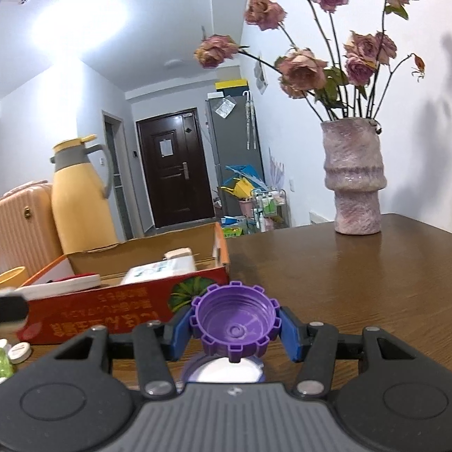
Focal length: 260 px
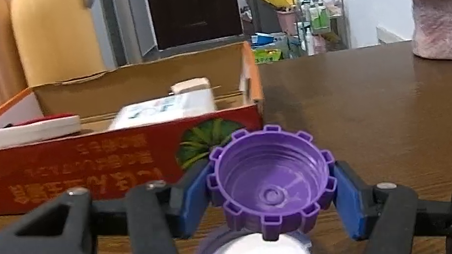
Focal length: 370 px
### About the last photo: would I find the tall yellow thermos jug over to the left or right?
Left

